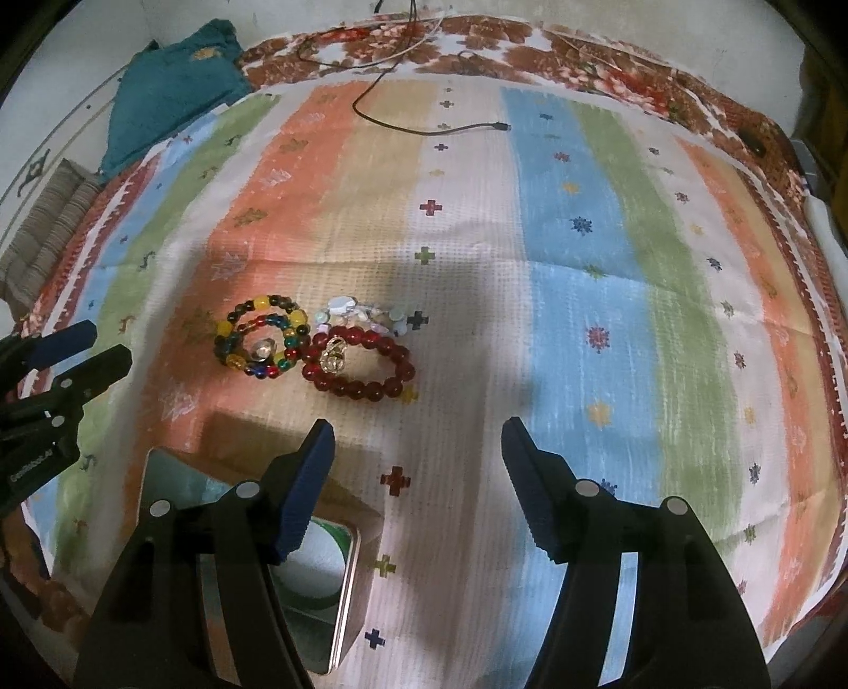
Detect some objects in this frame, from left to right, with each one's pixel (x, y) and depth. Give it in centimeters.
- multicolored bead bracelet: [263, 361], 22.5 cm
- multicolored bead bracelet: [324, 359], 22.7 cm

